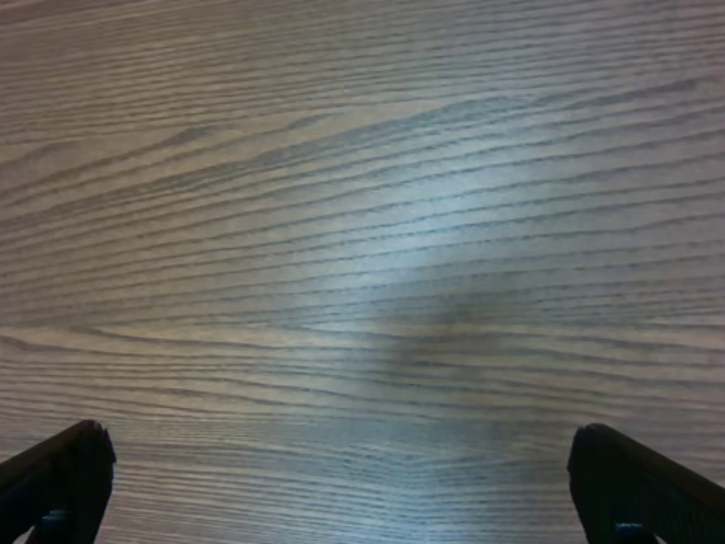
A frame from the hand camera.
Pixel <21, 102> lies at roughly 31cm from the camera.
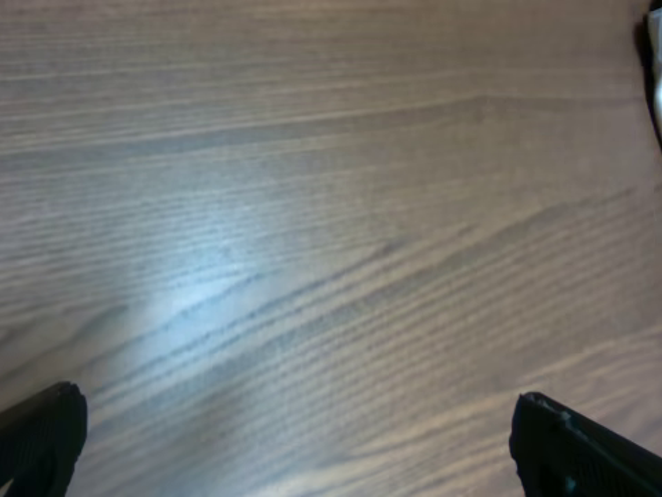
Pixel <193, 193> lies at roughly 26cm from the camera.
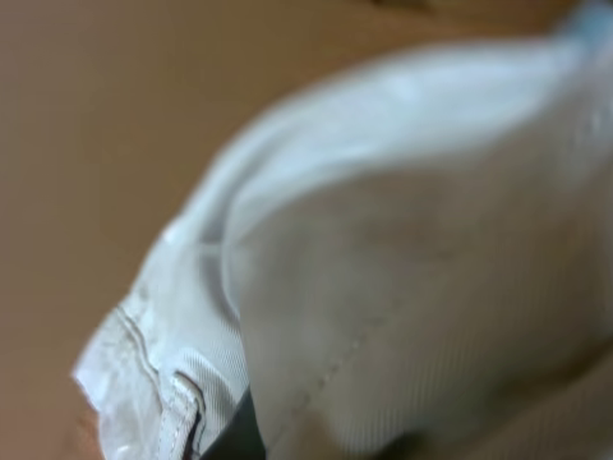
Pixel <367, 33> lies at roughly 32cm from the camera.
